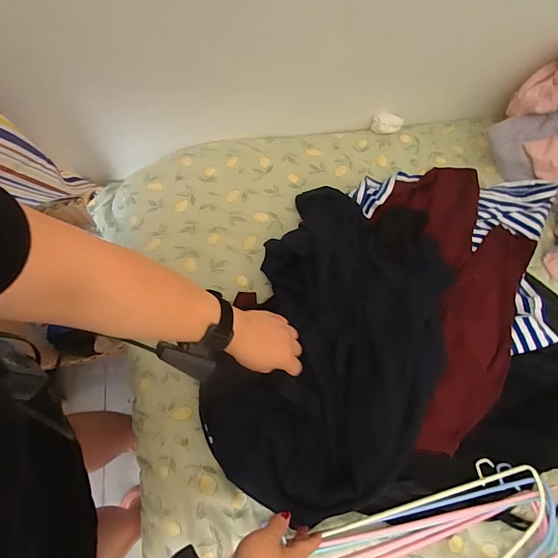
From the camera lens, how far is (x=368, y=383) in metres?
0.498

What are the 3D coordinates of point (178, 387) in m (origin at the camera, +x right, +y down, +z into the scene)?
(-0.159, 0.171, 0.566)

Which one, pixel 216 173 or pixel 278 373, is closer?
pixel 278 373

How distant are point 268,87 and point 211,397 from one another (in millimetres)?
480

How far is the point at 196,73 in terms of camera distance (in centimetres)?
52.1

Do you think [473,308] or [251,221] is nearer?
[473,308]

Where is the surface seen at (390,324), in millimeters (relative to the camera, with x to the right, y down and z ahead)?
(163, 66, 522)

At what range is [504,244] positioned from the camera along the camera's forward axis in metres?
0.617

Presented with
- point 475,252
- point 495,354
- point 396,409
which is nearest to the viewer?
point 396,409

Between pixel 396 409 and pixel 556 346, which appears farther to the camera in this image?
pixel 556 346

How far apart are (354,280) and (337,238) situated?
0.246 feet

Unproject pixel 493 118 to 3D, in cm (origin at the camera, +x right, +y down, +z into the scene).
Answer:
(42.6, -32.0, 71.3)

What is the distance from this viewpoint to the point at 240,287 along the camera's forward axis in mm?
620

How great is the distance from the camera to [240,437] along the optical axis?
1.624ft

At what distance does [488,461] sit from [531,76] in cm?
62.7

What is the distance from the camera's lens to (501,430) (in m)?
0.538

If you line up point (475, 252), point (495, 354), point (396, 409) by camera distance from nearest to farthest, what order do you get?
point (396, 409) < point (495, 354) < point (475, 252)

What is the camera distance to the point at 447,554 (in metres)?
0.501

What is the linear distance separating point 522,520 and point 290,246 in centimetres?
52.3

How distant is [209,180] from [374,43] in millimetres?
346

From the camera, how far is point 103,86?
54.2 cm

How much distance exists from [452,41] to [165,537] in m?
0.786

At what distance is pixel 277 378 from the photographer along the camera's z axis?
508mm
